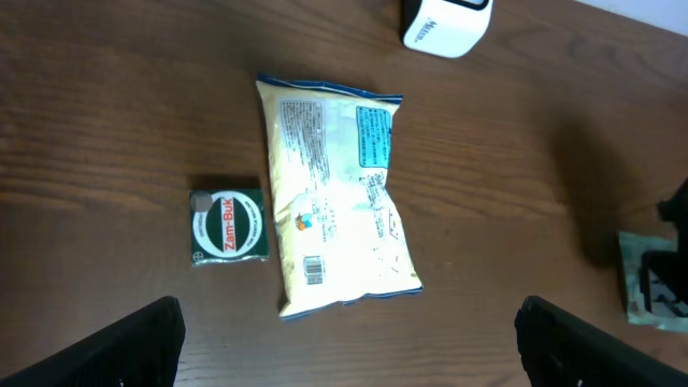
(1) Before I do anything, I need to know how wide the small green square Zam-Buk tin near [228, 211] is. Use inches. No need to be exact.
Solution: 2
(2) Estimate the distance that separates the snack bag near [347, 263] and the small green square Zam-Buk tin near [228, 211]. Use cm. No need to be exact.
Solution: 11
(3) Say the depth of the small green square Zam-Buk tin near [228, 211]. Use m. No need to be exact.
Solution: 0.29
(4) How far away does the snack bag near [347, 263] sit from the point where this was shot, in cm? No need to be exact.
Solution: 31
